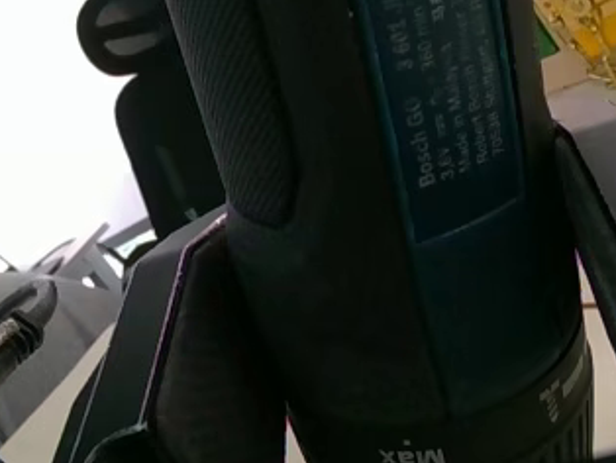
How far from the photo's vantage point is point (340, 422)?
8.0cm

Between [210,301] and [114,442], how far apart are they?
0.02m

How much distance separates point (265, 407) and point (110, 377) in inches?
0.74

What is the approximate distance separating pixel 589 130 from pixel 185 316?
4.2 cm

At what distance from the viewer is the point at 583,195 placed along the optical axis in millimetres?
68

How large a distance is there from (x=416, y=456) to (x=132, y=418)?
3.0 cm

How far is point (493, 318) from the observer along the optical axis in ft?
0.24

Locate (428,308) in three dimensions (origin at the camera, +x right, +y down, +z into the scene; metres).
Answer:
(0.011, 0.007, 0.070)

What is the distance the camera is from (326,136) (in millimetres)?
62

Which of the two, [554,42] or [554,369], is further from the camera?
[554,42]

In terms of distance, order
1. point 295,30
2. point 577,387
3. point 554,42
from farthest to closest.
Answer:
point 554,42 → point 577,387 → point 295,30

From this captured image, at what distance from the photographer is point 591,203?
66mm

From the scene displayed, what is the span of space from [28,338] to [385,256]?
0.12 metres

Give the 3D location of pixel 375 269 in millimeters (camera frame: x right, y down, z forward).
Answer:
(6, 3, 68)

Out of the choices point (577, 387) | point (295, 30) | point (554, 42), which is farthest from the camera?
point (554, 42)

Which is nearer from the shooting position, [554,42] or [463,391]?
[463,391]

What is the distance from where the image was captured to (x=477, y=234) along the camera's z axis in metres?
0.07

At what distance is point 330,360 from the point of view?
0.08 m

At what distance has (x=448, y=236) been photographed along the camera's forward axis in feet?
0.22

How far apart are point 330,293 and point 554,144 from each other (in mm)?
26

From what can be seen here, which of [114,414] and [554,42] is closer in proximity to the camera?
[114,414]

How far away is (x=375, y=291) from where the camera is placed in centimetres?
6.9

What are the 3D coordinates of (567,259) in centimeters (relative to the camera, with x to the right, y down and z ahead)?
(2.6, 0.3, 7.6)
